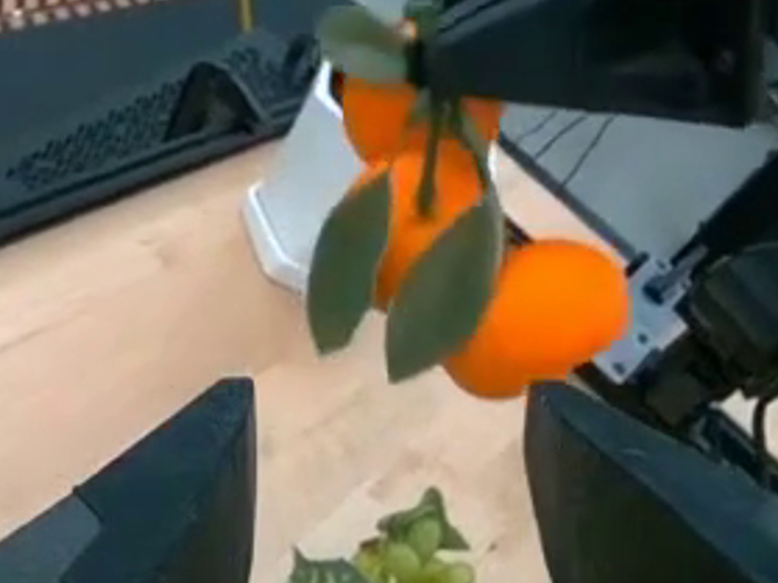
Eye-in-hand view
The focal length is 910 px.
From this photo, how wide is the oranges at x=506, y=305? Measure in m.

roughly 0.026 metres

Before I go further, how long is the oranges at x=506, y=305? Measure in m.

roughly 0.040 metres

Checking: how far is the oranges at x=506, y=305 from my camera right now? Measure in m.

roughly 0.196 metres

